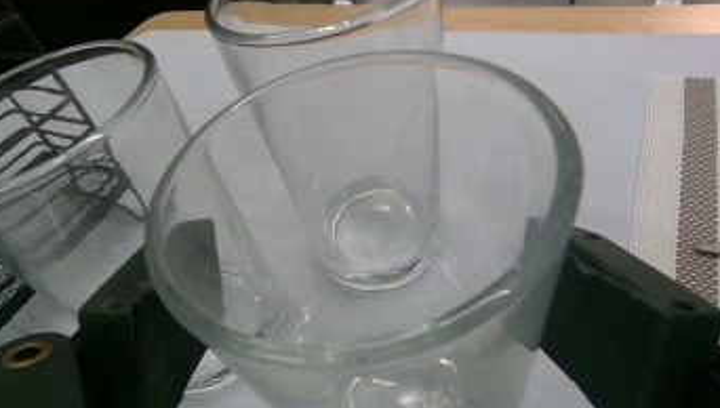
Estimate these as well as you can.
Input: Between the point at column 91, row 5 and the point at column 34, row 192, what's closest to the camera?
Output: It looks like the point at column 34, row 192 is nearer.
Input: What's the camera depth reading for the point at column 285, row 364?
Output: 5.0 centimetres.
Input: How far off is the point at column 655, row 116 from whoever took this picture?
Output: Somewhere near 21.6 centimetres.
Input: How do the point at column 129, row 228 and the point at column 388, row 295 compare, which is closer to the camera?
Output: The point at column 129, row 228, I think.
Input: Find out if the point at column 137, row 232 is farther than 26 centimetres from the camera
Reply YES or NO.
Output: NO
Input: How far do you reckon the point at column 91, row 5 is from the point at column 388, row 295?
Output: Somewhere around 124.8 centimetres.
Input: For the log: distance between the point at column 285, row 364 and the point at column 34, row 192?
Output: ~7.0 centimetres
